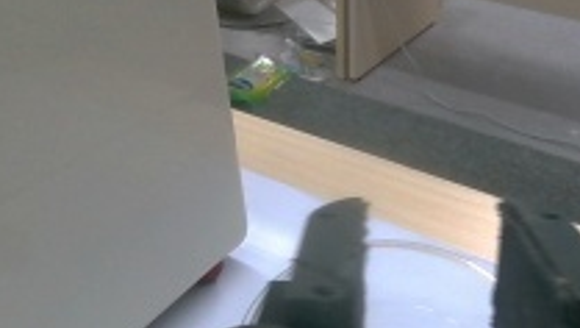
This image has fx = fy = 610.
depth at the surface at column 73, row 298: 21 centimetres
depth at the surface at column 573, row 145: 150 centimetres
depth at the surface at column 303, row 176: 38 centimetres
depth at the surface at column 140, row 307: 24 centimetres
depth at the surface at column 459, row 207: 35 centimetres
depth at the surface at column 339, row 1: 167 centimetres
